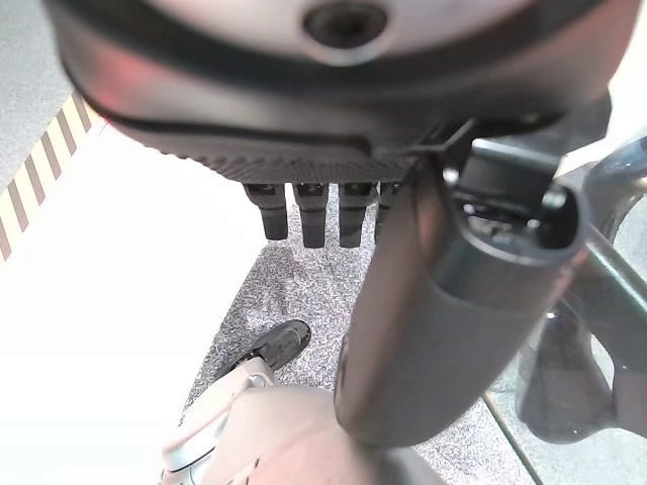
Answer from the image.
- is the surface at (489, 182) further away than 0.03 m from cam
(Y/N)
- Y
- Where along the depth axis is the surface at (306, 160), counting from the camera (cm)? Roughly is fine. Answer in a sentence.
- From where the picture was taken, the surface at (306, 160) is about 7 cm away.
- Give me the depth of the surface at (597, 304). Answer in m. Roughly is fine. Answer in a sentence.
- The range from the camera to the surface at (597, 304) is 0.35 m.
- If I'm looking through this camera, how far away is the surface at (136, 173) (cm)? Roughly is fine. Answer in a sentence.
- The surface at (136, 173) lies at roughly 63 cm from the camera.
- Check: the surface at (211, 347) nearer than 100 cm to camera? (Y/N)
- Y
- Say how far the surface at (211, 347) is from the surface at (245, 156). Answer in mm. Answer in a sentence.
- The distance of the surface at (211, 347) from the surface at (245, 156) is about 591 mm.
